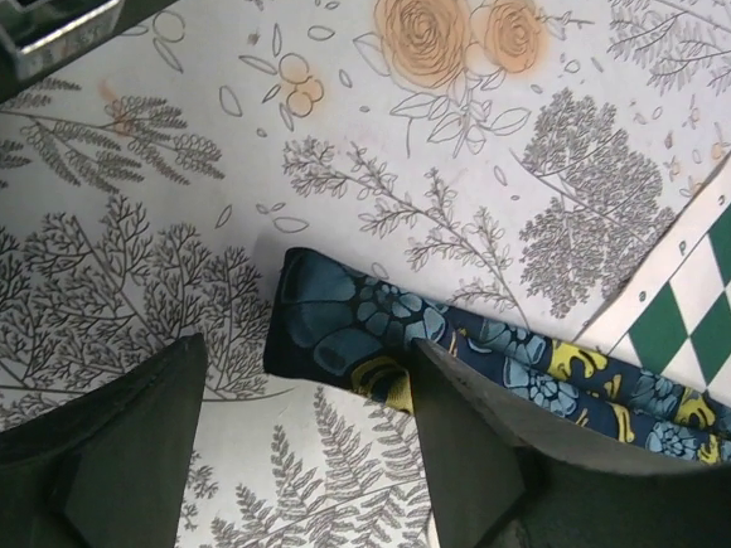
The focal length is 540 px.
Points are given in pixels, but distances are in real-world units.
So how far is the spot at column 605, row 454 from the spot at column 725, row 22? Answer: 284mm.
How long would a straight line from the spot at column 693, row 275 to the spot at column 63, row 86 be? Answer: 287mm.
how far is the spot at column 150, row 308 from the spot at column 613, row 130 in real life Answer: 202mm.
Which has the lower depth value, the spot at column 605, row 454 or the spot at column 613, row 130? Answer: The spot at column 605, row 454.
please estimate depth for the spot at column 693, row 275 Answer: 284mm.
